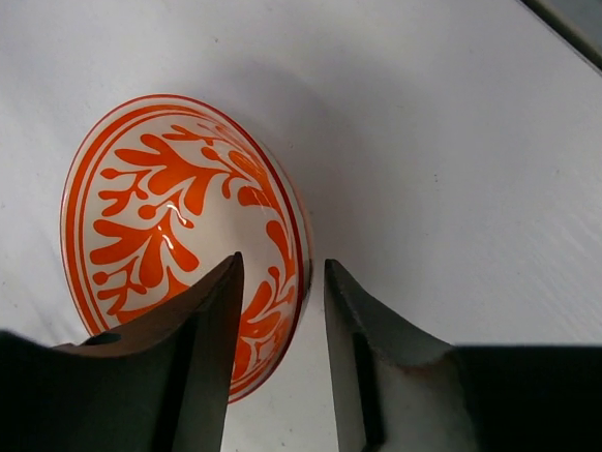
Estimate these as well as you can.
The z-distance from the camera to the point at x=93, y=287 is 0.176 m.
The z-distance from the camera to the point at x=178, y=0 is 0.200 m.
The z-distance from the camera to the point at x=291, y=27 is 0.176 m.
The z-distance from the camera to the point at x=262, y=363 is 0.143 m.
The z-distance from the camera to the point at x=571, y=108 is 0.136 m.
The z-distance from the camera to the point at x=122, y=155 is 0.167 m.
